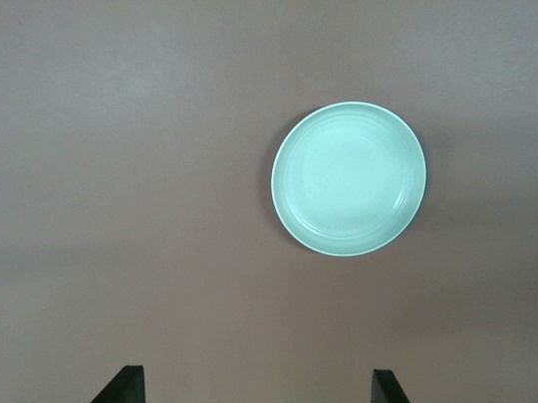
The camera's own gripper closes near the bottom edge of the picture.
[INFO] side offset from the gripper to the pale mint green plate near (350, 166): 9.8 centimeters to the right
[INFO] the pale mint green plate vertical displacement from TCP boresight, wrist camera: 13.2 centimeters up
